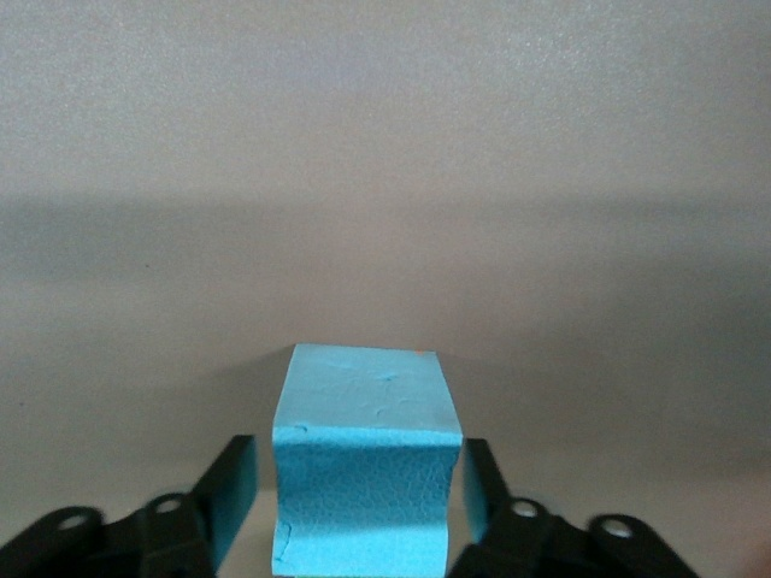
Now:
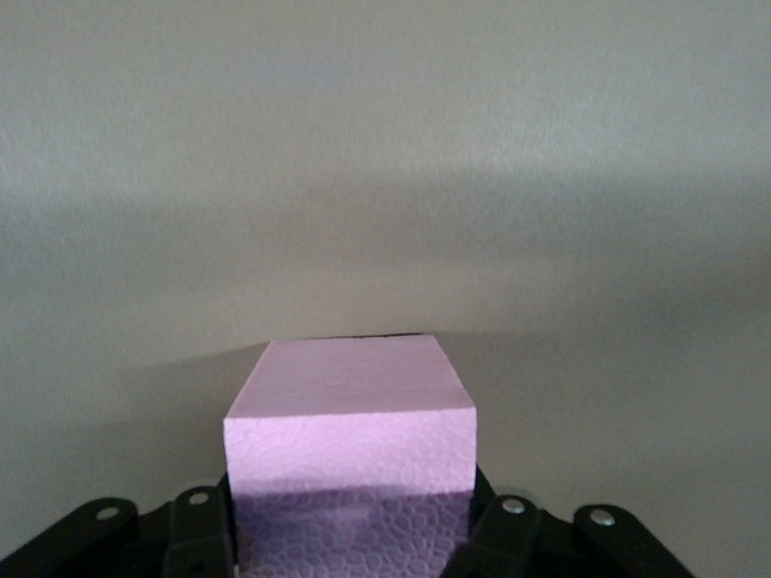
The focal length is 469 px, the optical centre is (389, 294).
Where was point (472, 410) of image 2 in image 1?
moved
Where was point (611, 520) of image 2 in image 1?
on the gripper
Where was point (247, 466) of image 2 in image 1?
moved
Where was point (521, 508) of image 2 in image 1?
on the gripper
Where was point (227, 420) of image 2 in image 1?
moved
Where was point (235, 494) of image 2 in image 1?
on the gripper
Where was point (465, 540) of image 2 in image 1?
on the gripper
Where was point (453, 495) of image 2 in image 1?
moved
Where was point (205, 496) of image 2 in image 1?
on the gripper
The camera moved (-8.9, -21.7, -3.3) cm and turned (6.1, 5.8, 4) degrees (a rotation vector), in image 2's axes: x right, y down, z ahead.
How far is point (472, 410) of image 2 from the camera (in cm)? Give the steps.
In image 1: it moved, so can't triangulate
Depth: about 11.2 cm
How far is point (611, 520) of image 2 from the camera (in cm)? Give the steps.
In image 1: it moves with the camera, so can't triangulate
Depth: about 10.5 cm
